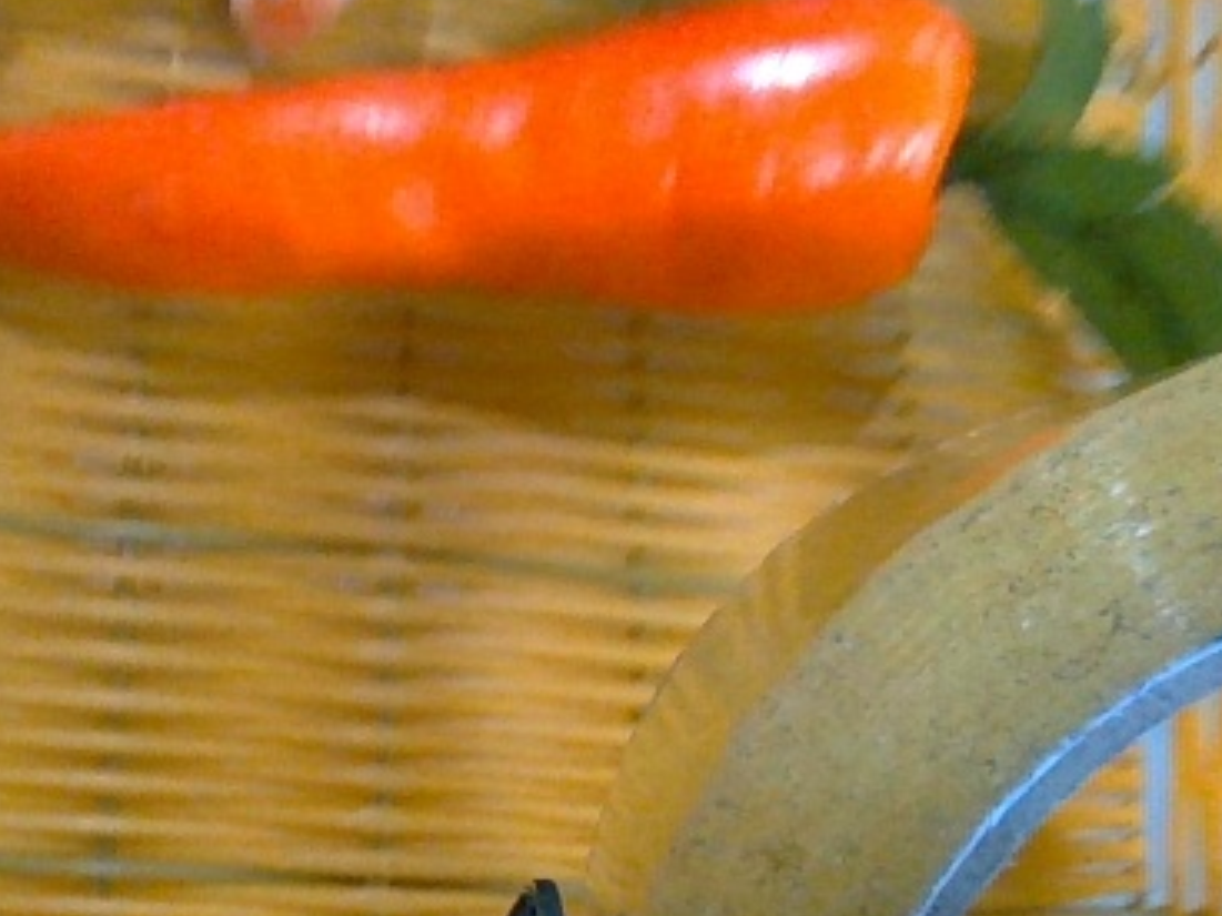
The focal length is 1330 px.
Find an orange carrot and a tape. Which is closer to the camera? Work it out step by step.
Orange carrot: pixel (471, 148), depth ≈ 16.1 cm
Tape: pixel (1000, 644), depth ≈ 7.3 cm
Comparison: 7.3 < 16.1
Closer: tape
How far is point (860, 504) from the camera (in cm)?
9.4
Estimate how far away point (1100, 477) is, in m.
0.073
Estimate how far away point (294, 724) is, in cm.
17.9
